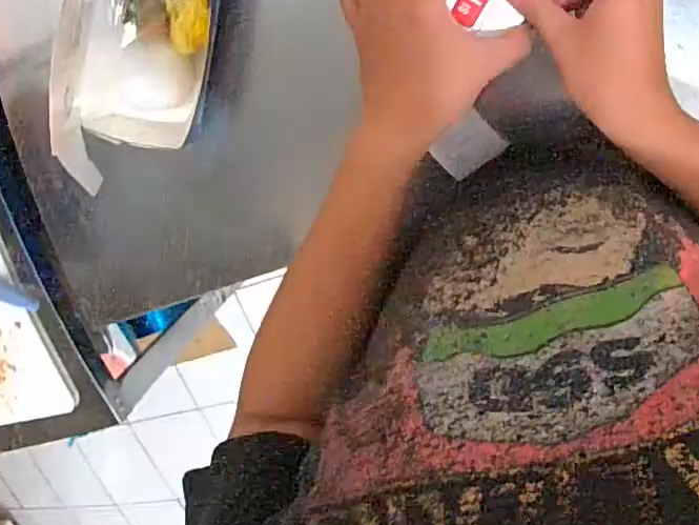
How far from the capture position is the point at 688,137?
0.335 meters

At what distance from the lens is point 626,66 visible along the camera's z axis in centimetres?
33.9

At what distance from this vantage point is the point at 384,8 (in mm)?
397

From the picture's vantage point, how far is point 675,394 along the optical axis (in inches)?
8.45

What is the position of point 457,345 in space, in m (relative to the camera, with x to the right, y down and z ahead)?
(0.048, 0.038, 0.293)

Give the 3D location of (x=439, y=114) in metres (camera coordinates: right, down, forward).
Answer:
(0.055, -0.091, 0.391)

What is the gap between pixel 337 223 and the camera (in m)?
0.419

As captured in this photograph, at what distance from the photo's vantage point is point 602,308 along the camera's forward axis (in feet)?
0.887

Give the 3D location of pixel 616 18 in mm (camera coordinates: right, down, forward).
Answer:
(154, -142, 336)

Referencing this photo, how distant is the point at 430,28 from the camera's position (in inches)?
15.04

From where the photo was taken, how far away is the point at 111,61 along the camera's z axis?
24.11 inches

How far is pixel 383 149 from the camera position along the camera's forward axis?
40.3 cm
